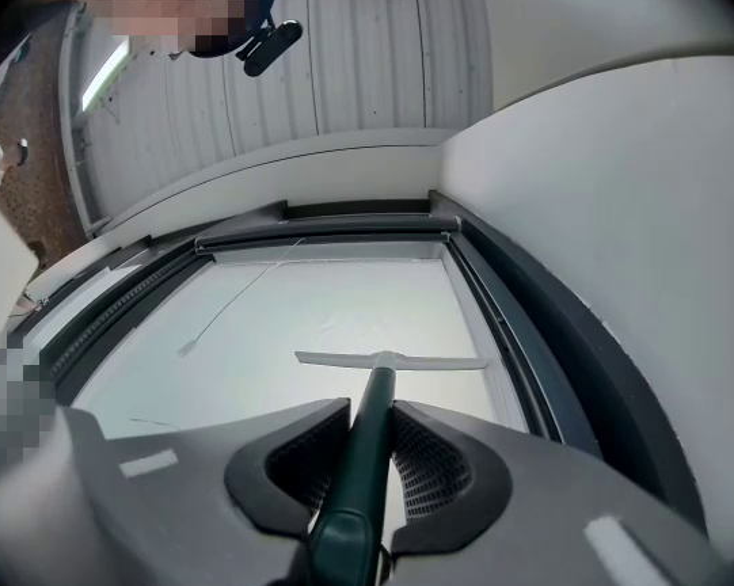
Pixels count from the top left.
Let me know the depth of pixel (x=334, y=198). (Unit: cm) 115.9 cm
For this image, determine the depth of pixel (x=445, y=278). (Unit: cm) 44.1 cm
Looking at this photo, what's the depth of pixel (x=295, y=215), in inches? 47.2 in
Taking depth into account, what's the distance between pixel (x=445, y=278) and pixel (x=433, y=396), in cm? 29.1 cm
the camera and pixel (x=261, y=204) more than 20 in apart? yep
